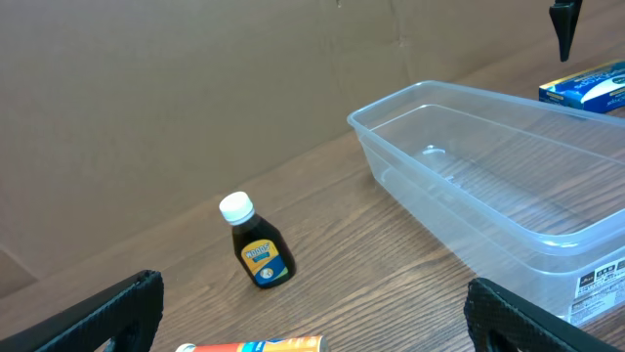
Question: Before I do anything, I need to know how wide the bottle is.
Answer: 4.8cm

